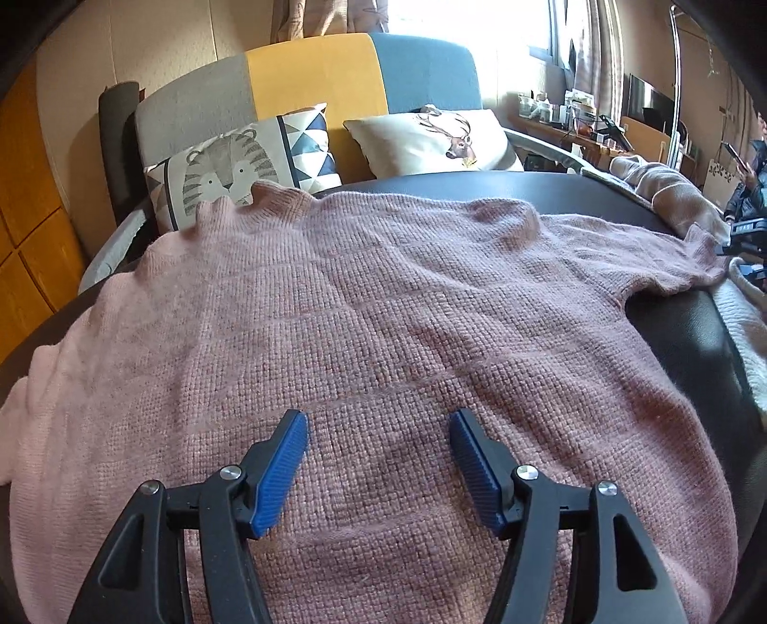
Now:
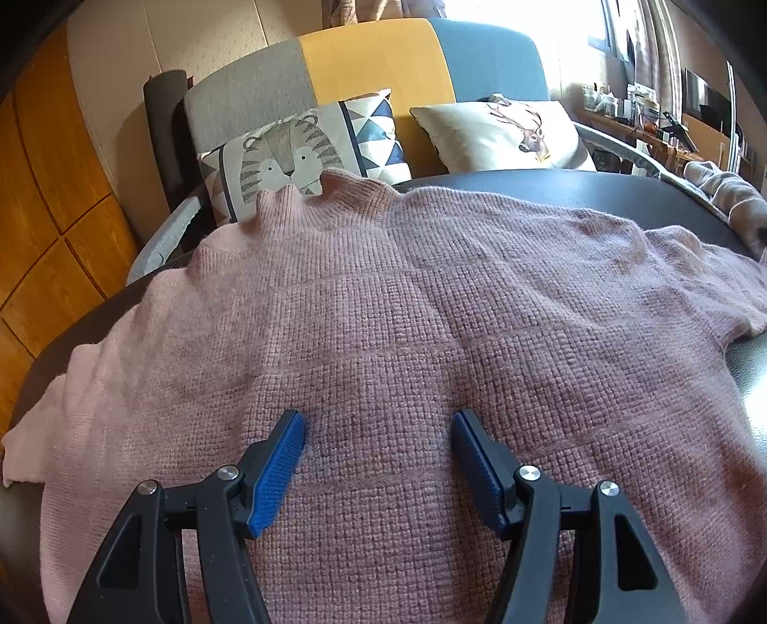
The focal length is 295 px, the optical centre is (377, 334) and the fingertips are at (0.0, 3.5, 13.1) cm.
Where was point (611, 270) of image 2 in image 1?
[497, 248]
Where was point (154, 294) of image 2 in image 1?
[107, 295]
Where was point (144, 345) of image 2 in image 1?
[99, 338]
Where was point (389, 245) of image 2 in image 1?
[302, 242]
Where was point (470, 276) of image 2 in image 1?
[364, 259]
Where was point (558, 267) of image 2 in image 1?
[444, 246]
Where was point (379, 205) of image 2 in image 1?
[298, 210]
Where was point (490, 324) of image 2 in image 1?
[377, 292]
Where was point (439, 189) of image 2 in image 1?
[350, 194]
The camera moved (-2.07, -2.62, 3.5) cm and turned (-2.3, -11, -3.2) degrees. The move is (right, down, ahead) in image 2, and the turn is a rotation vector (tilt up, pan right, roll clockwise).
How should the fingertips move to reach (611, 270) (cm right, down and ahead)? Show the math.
In image 1: (497, 248)
Lens distortion: too large to triangulate
Depth by eye ~ 14.5 cm
Right of the camera ~ 15.4 cm
Down from the camera ~ -4.2 cm
From the fingertips = (right, down, depth) - fingertips = (15.4, -4.2, 14.5) - (0.0, 3.5, 13.1) = (15.4, -7.7, 1.4) cm
Would the fingertips close on that exact spot? no
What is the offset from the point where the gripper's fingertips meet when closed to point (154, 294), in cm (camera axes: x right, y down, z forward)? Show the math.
In image 1: (107, 295)
Lens distortion: too large to triangulate
Depth by eye ~ 22.0 cm
Right of the camera ~ -21.3 cm
Down from the camera ~ -3.8 cm
From the fingertips = (right, down, depth) - fingertips = (-21.3, -3.8, 22.0) - (0.0, 3.5, 13.1) = (-21.3, -7.3, 8.9) cm
Would the fingertips close on that exact spot? no
